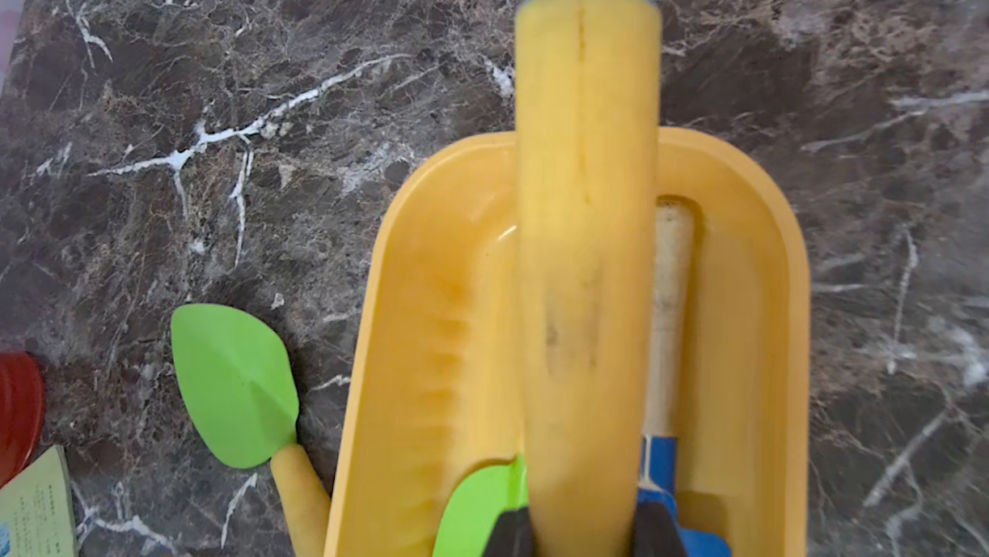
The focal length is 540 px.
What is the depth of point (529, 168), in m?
0.072
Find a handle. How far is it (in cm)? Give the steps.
Pixel: (570, 287)
Opposite edges: (521, 329), (648, 329)
Size in pixels = 648 − 521 = 127 px
Physical size ≈ 1.8 cm
Distance from the camera = focal length × physical size ÷ size in pixels = 540 × 1.8 ÷ 127 = 7.7 cm
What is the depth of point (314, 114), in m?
0.343
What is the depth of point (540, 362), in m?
0.076
